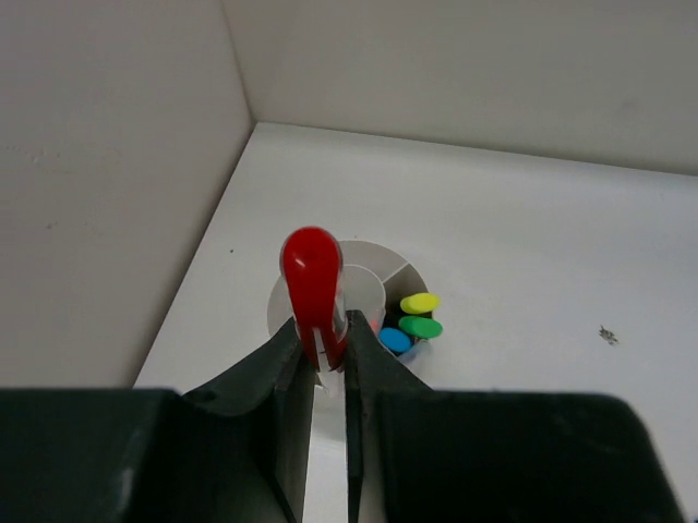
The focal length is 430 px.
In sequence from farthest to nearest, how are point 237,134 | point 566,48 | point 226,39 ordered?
point 237,134
point 226,39
point 566,48

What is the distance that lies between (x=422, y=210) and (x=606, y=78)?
0.257m

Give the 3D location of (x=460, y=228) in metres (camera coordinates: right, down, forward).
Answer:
(0.145, -0.050, 0.532)

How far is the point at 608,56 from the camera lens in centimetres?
46.6

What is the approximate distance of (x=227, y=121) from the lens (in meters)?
0.580

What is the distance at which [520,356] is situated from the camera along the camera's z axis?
0.442 m

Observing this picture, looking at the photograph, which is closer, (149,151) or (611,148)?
(149,151)

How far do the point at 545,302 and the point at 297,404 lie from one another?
0.441m

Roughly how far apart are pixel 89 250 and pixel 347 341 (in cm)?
34.1

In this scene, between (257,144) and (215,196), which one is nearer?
(215,196)

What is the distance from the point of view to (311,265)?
82 millimetres

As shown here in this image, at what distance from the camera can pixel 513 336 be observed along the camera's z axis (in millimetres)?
454

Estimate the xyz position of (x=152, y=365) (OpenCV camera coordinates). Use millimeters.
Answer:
(-206, 104, 455)

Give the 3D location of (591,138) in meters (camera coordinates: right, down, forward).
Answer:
(0.326, -0.171, 0.558)

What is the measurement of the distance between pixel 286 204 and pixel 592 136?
413 mm

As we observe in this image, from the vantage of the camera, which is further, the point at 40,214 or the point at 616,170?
the point at 616,170

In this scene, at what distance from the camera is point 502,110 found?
550 mm

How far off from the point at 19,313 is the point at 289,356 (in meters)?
0.306

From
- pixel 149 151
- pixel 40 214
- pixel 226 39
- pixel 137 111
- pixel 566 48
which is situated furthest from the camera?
pixel 226 39

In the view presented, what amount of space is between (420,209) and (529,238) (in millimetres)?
137

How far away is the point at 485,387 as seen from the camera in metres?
0.427

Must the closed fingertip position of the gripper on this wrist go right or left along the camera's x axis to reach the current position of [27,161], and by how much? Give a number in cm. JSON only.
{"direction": "left", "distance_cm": 21.6}

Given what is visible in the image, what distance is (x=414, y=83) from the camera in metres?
0.544

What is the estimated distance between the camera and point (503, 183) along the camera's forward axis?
0.566 meters

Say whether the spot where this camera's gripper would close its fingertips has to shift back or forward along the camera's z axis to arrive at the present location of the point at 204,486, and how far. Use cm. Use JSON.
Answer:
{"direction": "back", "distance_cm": 10.1}

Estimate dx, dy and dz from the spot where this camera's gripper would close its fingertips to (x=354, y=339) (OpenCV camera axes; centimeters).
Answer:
(0.8, 0.1, -3.9)

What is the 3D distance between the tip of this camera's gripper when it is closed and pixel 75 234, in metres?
0.296
